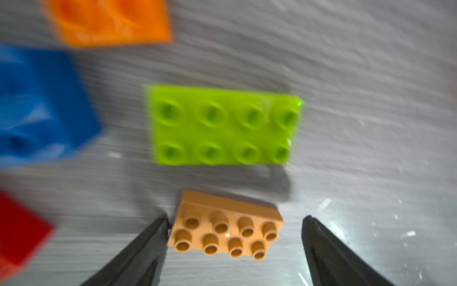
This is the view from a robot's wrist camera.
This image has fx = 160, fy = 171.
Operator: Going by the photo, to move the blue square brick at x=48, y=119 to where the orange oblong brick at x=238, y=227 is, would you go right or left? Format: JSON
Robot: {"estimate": "right"}
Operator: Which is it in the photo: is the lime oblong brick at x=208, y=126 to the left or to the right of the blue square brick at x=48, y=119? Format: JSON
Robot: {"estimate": "right"}
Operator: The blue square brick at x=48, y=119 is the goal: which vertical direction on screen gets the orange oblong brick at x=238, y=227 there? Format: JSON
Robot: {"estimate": "up"}
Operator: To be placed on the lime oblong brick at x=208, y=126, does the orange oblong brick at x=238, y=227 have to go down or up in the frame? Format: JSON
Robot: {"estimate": "up"}
